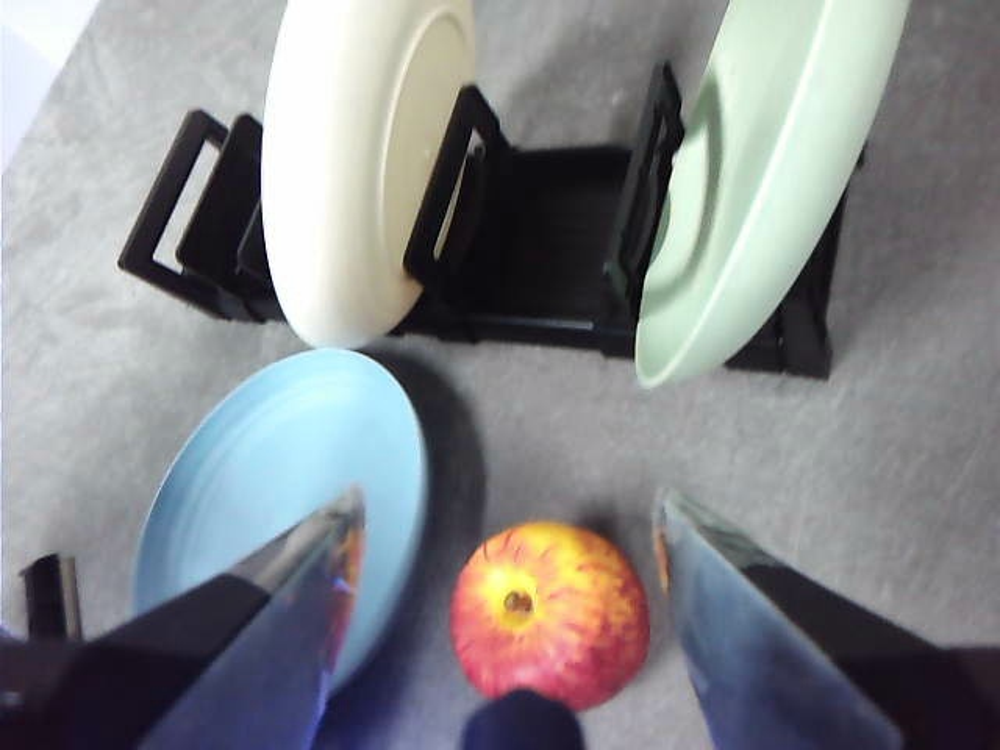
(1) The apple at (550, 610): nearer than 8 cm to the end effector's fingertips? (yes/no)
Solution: no
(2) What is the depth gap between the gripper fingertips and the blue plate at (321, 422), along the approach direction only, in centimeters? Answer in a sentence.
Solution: To be level with the blue plate at (321, 422), the gripper must still advance 25.8 cm.
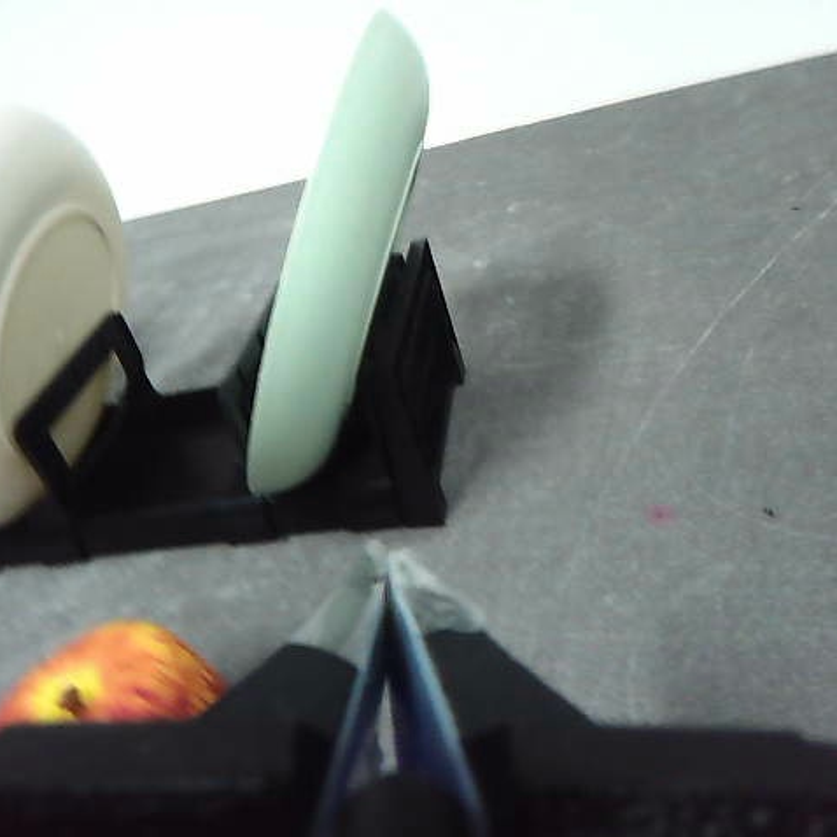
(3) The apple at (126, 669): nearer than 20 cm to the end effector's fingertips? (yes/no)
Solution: yes
